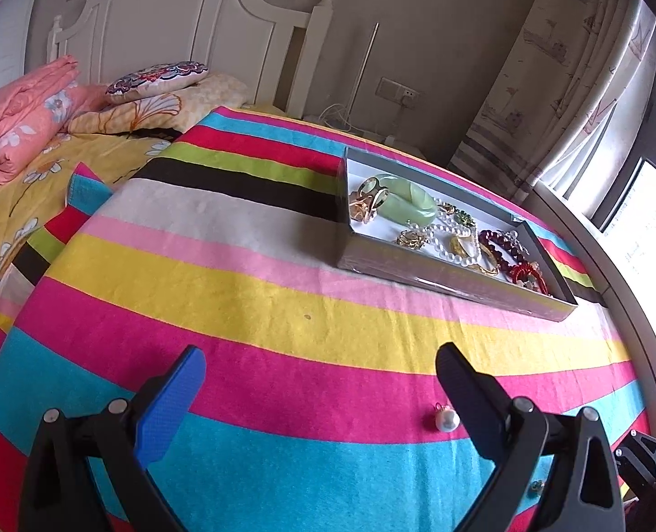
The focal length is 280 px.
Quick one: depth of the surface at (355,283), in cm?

about 19.1 centimeters

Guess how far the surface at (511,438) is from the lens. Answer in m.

about 0.055 meters

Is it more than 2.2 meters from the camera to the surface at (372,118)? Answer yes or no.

no

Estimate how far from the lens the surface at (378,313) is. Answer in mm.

about 178 millimeters

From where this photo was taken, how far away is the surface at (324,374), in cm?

about 13.8 centimeters

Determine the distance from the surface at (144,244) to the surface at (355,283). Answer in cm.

about 14.8 centimeters

